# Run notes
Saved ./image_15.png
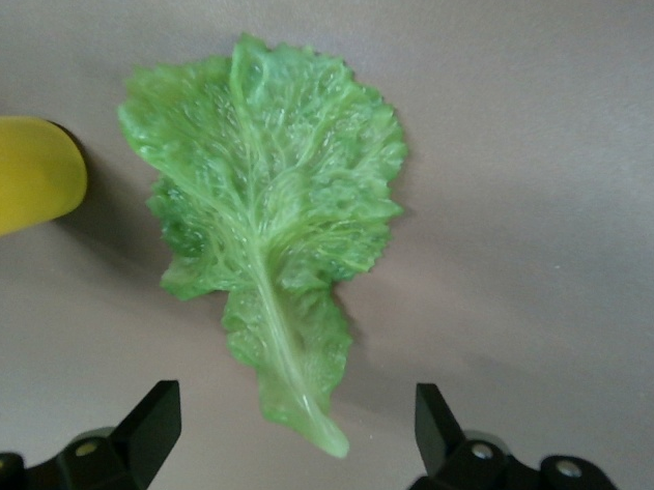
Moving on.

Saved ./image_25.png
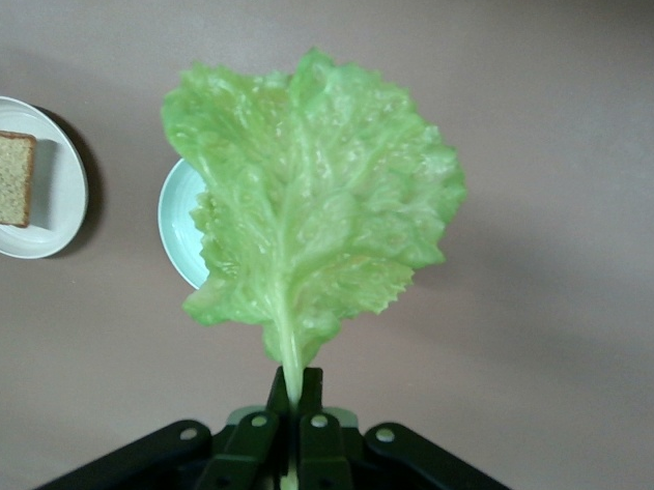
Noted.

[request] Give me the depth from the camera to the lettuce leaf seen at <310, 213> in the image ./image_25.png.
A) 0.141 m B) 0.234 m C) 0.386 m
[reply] A) 0.141 m
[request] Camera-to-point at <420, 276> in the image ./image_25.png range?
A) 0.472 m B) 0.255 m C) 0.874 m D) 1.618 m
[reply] A) 0.472 m
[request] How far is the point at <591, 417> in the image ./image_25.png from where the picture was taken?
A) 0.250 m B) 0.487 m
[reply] B) 0.487 m
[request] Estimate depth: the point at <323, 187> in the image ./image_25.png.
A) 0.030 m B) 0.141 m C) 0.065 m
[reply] B) 0.141 m
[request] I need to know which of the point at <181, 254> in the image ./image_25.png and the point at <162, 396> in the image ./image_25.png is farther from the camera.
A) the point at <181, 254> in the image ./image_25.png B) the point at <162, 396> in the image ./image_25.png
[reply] B) the point at <162, 396> in the image ./image_25.png
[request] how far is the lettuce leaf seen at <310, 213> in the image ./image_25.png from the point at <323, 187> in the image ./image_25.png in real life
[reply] 0.010 m
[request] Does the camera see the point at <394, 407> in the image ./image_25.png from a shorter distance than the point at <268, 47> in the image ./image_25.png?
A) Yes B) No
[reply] B) No
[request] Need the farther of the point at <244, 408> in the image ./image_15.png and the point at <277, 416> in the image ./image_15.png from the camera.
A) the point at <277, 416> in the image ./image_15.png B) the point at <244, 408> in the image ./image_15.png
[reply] B) the point at <244, 408> in the image ./image_15.png
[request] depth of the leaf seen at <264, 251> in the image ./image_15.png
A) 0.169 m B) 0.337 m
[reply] A) 0.169 m
